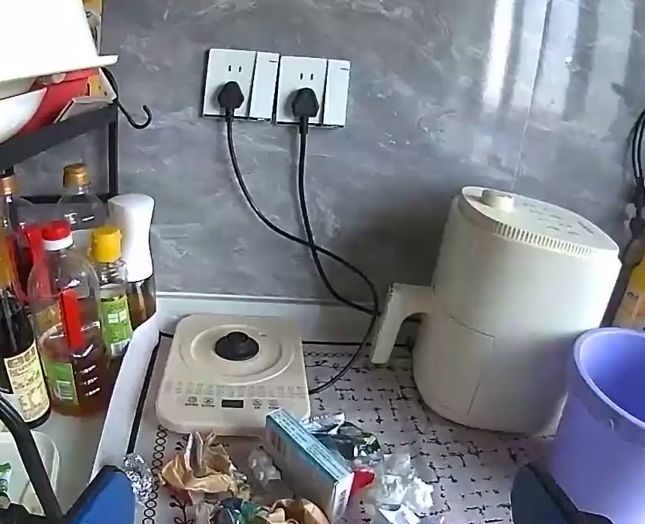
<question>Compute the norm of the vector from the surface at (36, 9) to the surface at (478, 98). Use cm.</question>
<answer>about 53.5 cm</answer>
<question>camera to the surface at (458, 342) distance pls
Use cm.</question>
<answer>about 50.6 cm</answer>
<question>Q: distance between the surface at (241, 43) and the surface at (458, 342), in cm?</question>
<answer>about 43.5 cm</answer>
